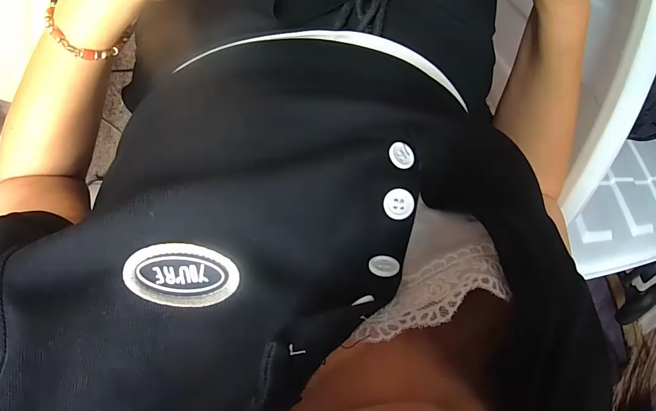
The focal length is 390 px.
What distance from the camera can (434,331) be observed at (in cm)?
17.0

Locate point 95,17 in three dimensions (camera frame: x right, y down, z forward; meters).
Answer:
(-0.122, -0.103, 0.163)

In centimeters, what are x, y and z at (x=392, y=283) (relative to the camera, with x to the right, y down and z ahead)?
(2.6, 3.1, 14.9)

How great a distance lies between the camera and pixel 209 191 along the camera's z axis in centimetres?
14.1

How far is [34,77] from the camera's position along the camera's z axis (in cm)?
18.5

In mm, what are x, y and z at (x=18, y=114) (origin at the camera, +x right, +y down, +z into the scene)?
(-204, -58, 191)

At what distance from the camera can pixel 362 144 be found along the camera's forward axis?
0.555 feet

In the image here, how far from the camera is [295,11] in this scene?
24.4cm

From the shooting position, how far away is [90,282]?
0.384ft

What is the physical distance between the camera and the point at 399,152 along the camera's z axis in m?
0.17

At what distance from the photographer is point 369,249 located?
156 millimetres

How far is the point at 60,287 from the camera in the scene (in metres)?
0.11
